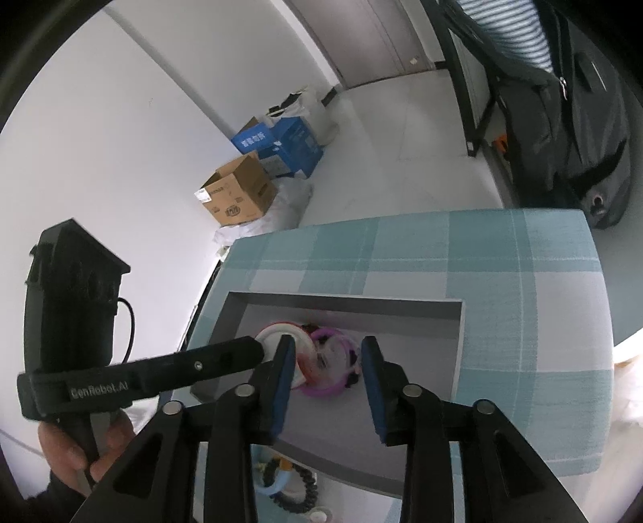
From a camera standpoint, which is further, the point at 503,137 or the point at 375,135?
the point at 375,135

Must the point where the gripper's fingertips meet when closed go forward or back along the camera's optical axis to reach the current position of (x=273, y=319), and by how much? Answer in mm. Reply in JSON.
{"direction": "forward", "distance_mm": 78}

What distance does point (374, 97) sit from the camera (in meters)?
1.431

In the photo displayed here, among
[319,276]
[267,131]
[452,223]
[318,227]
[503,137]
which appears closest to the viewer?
[452,223]

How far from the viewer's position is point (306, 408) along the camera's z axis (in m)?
0.173

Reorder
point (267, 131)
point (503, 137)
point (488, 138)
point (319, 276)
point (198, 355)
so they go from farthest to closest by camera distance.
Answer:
point (267, 131)
point (488, 138)
point (503, 137)
point (319, 276)
point (198, 355)

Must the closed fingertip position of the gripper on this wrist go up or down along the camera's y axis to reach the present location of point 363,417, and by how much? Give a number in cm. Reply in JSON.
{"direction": "down", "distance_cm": 5.9}

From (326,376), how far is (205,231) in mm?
1027

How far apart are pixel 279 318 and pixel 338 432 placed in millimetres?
105

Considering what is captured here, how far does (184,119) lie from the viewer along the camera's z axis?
0.805m

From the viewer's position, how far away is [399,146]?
986 mm

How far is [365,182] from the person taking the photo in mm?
954

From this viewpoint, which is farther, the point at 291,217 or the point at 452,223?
the point at 291,217

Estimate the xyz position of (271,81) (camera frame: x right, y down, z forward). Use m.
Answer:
(-0.379, -1.294, 1.210)

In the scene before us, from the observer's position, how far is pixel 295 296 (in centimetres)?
16.4

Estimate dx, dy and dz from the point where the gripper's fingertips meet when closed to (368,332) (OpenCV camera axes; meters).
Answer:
(0.029, 0.004, 0.054)

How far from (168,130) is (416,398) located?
1202 mm

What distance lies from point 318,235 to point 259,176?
753 mm

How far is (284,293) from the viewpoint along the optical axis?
0.165 m

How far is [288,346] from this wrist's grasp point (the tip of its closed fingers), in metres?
0.032

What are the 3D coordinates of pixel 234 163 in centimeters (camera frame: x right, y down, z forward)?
(-39.8, -48.4, 91.3)

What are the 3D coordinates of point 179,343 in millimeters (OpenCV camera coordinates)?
(-649, 280, 908)

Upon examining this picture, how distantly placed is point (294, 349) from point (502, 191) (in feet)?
2.711

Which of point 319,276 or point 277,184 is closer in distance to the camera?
point 319,276

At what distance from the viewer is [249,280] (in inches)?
11.48

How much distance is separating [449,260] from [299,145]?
3.742 ft

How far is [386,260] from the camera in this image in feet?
0.703
